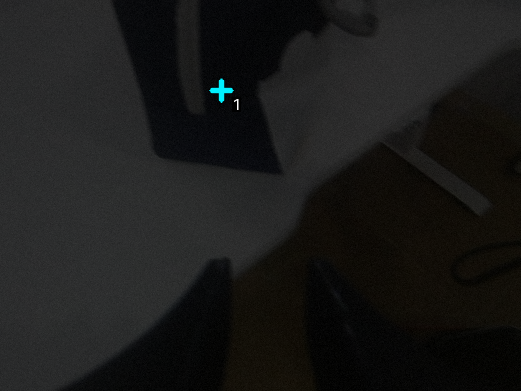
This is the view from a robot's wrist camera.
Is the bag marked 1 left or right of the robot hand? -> Left.
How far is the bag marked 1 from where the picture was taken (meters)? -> About 0.310 m.
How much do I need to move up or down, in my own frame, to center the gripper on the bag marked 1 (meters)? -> 0.031 m up.
